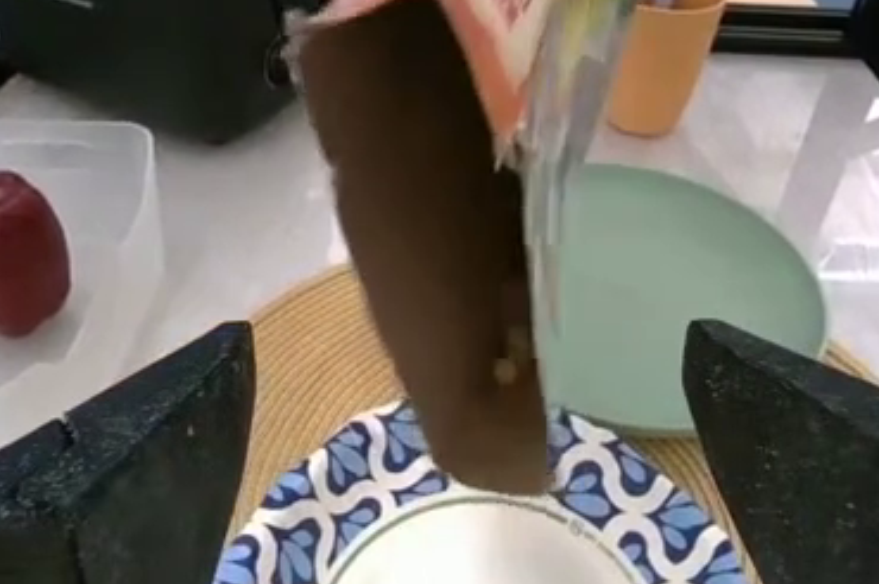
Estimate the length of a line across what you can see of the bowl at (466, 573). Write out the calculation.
Physical span ≈ 16.6 cm
Edges: (250, 522), (711, 522)
Span in the image = 711 − 250 = 461 px
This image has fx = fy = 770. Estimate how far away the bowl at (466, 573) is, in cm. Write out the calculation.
Distance = focal length × physical span ÷ span in the image = 770 × 16.6 ÷ 461 = 27.7 cm
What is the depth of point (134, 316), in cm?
40.5
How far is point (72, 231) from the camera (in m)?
0.47
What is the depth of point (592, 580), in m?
0.29
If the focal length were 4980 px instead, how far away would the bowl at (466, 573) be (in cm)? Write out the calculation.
Distance = focal length × physical span ÷ span in the image = 4980 × 16.6 ÷ 461 = 179.3 cm
